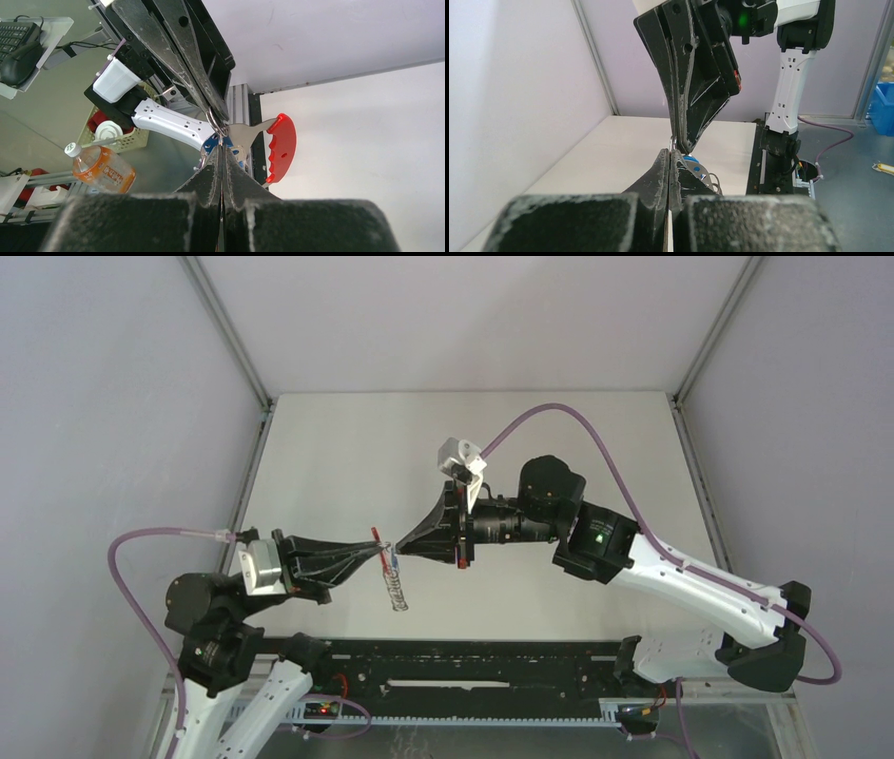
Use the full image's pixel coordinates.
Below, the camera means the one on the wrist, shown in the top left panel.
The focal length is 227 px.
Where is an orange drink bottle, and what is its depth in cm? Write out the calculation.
Position in the image: (102, 169)
Edge pixels: (65, 148), (131, 184)
Apparent span = sqrt((131 - 65)^2 + (184 - 148)^2) = 75 px
True span ≈ 19.4 cm
Depth = focal length * true span / apparent span = 227 * 19.4 / 75 = 58.7 cm
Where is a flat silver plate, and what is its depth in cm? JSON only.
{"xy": [244, 133], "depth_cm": 16.1}
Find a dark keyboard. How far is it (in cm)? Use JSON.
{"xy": [21, 31], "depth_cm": 49.3}
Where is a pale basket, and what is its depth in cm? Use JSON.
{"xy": [123, 140], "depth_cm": 69.2}
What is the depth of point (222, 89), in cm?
19.1
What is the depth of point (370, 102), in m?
0.596
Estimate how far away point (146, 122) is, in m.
0.505
